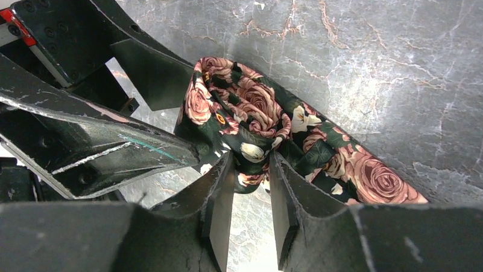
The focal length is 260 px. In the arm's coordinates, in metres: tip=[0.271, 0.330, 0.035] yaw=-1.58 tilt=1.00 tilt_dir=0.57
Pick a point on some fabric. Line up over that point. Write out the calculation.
Fabric: pixel (242, 116)
Going straight down, the gripper lands at: (279, 150)
Error right in the image ≈ 0.002 m
Error up in the image ≈ 0.024 m
Image right, in the arm's axes = (cos(yaw), sin(yaw)) = (cos(-1.58), sin(-1.58)) = (-0.009, -1.000)
Image up, in the arm's axes = (-sin(yaw), cos(yaw)) = (1.000, -0.009)
Move = error right · image right + error up · image up = 0.002 · (-0.009, -1.000) + 0.024 · (1.000, -0.009) = (0.024, -0.002) m
New position = tip + move = (0.271, 0.330) + (0.024, -0.002) = (0.295, 0.328) m
Distance to move = √(0.024² + (-0.002)²) = 0.024 m
Lined up before the move (within 0.02 m)? 0.024 ≥ 0.02, so no
